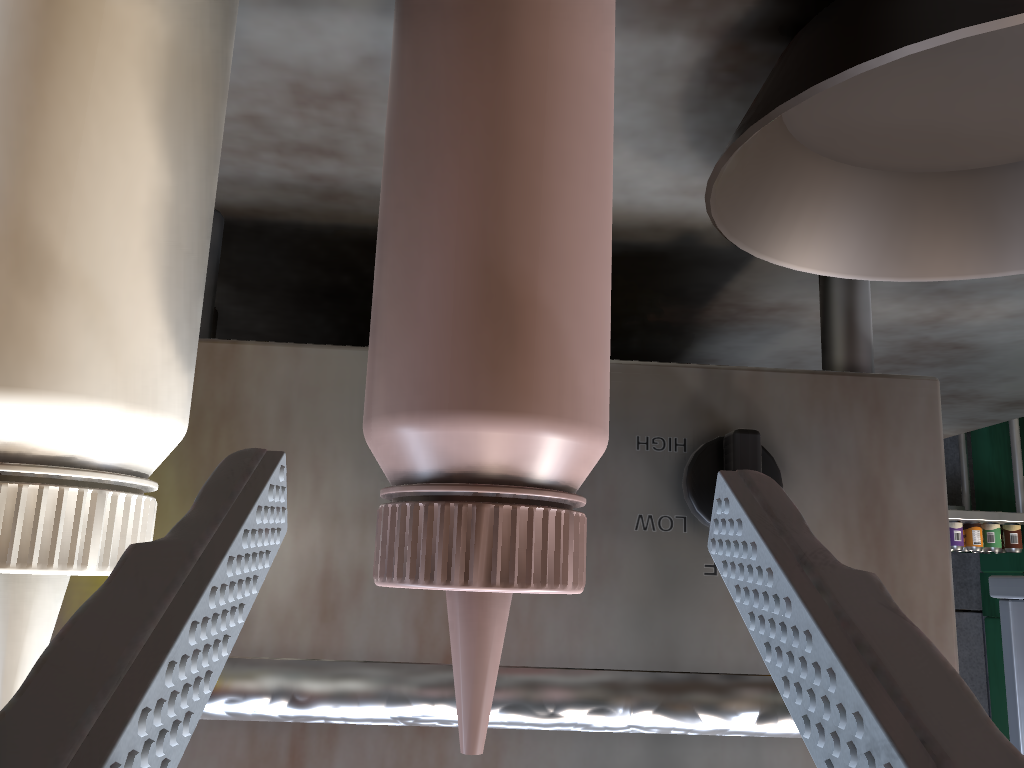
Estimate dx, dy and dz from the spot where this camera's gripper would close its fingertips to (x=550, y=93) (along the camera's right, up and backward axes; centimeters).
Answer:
(1.1, 8.8, -3.0)

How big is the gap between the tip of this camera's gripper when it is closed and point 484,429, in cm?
1.8

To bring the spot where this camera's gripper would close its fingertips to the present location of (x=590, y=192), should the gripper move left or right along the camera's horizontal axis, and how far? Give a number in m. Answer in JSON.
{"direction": "right", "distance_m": 0.020}

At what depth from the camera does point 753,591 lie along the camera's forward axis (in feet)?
0.461

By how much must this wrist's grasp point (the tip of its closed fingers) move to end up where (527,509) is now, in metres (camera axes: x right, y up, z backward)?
(0.005, -0.004, -0.015)

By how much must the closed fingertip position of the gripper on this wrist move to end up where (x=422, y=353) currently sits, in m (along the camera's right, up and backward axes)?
(-0.017, 0.029, -0.018)

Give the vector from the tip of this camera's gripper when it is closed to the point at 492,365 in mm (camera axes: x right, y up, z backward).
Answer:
(-2, 26, -14)

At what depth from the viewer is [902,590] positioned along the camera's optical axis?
0.375 meters

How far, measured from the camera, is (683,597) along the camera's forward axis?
369 mm

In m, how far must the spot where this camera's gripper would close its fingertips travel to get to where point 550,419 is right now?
0.024

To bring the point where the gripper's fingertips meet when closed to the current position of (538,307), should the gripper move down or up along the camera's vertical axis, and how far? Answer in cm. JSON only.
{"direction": "up", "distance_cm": 3.8}

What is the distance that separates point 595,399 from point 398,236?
0.058 metres

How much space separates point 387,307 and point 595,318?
47 mm

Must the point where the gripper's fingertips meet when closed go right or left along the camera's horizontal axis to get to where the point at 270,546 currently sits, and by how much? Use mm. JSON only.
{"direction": "left", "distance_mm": 40}

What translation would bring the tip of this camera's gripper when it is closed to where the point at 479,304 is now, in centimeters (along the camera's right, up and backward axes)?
(-0.5, 3.9, -1.7)

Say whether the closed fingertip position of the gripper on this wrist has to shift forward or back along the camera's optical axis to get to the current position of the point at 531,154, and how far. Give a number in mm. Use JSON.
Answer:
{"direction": "forward", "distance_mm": 25}

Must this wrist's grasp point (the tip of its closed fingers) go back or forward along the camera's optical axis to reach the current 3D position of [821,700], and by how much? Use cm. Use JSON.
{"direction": "back", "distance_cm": 5.5}

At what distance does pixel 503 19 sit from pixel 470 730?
0.521ft

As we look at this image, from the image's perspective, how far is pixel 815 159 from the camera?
1.100 ft

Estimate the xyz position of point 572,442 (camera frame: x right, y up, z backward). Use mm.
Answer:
(13, -13, -187)
